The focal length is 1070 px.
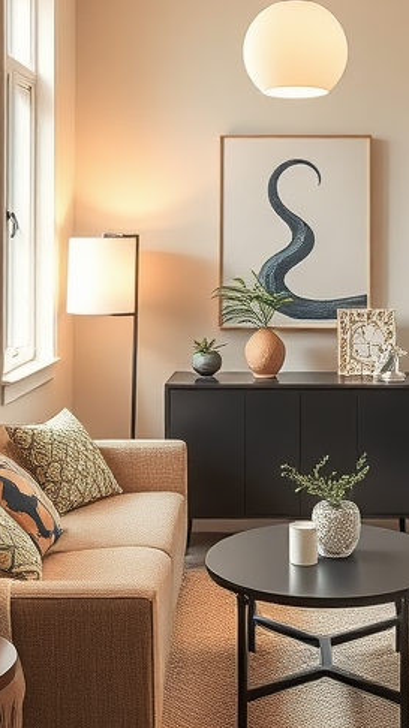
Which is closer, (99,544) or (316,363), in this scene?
(99,544)

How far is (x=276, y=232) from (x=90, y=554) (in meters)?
2.29

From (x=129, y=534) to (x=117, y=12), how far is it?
2.73 meters

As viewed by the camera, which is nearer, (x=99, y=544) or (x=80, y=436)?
(x=99, y=544)

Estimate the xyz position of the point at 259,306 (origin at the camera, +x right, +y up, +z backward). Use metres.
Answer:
(0.26, 0.27, -5.02)

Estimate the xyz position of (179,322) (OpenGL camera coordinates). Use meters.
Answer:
(-0.12, 0.20, -5.15)

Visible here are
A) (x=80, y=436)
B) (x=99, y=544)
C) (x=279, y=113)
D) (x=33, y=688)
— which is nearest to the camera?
(x=33, y=688)

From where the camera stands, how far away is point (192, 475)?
471cm

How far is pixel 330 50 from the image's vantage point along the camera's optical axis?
365 cm

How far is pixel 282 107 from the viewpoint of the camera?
503 centimetres

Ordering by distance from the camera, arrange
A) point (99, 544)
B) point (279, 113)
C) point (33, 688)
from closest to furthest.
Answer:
point (33, 688), point (99, 544), point (279, 113)

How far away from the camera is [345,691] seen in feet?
10.8

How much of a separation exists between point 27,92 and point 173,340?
1366 millimetres

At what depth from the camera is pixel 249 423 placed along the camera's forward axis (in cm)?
466

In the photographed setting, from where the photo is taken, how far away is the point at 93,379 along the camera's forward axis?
5.23 metres

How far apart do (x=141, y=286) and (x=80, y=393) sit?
0.59m

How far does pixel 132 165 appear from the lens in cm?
511

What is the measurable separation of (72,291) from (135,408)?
2.10 feet

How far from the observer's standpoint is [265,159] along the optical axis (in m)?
5.02

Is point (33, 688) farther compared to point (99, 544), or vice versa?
point (99, 544)

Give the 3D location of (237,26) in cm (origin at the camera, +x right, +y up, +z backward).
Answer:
(15, 161, -499)

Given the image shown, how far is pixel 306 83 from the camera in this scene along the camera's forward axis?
3.65 metres

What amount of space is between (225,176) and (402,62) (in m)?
1.01
